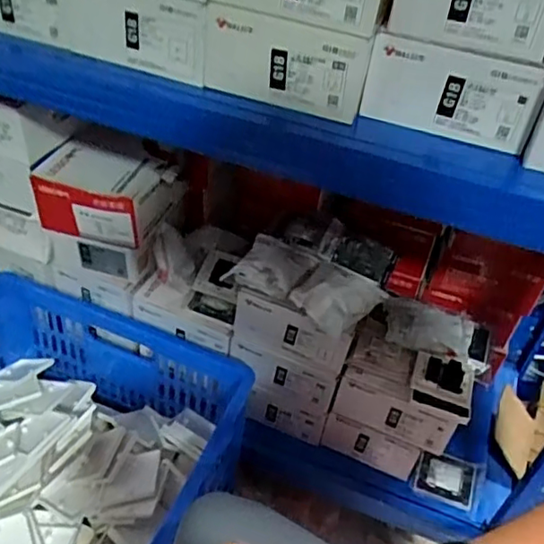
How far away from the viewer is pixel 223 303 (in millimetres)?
954

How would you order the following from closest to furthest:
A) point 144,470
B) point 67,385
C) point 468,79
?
point 468,79 → point 144,470 → point 67,385

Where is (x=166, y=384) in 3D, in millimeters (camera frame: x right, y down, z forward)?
(-172, 184, 970)

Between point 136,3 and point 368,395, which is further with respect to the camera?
point 368,395

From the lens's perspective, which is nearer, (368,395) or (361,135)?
(361,135)

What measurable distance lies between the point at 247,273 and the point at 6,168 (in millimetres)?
387

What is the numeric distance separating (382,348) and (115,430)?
0.43 meters

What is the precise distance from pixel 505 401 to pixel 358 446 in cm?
35.9

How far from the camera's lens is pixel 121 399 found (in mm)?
1025

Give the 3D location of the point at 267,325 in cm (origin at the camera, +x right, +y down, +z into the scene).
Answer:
(-0.7, 8.0, 89.1)

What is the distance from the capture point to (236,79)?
63.1cm

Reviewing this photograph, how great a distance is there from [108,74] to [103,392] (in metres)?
0.58

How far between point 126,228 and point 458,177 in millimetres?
471

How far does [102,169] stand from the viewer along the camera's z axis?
884mm

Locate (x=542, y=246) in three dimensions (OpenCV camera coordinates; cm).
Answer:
(27.0, -2.6, 59.4)

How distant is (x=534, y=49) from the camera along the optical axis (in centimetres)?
53.7

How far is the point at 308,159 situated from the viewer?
2.069 ft

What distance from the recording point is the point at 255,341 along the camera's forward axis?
0.92 metres

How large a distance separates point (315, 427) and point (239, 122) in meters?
0.57

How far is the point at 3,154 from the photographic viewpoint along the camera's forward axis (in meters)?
0.85

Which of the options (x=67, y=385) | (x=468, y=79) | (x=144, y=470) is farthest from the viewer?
(x=67, y=385)

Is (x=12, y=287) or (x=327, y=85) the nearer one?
(x=327, y=85)

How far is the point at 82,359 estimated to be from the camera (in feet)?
3.27
